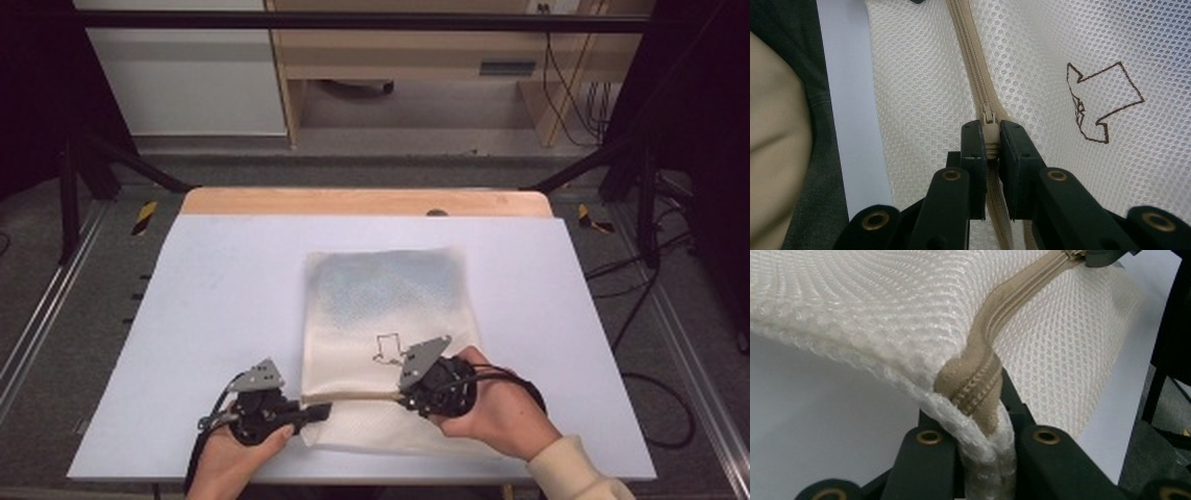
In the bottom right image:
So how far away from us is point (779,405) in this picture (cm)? It's about 10.6 centimeters away.
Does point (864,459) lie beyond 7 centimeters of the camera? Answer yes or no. Yes
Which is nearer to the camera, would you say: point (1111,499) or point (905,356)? Point (1111,499) sits closer.
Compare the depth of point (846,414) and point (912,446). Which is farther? Point (846,414) is farther.
